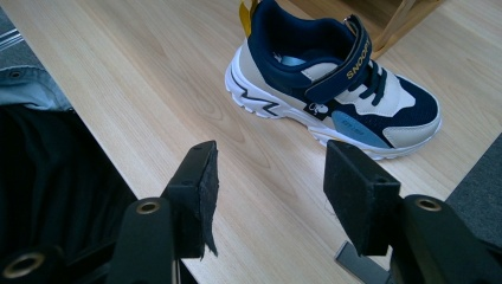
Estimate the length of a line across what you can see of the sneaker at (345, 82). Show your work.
Actual size ≈ 19.4 cm
Opposite edges: (246, 38), (439, 124)
Apparent size = √((439 − 246)² + (124 − 38)²) = 211 px
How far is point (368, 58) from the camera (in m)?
0.217
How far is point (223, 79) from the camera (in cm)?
30.7
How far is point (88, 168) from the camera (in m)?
0.313
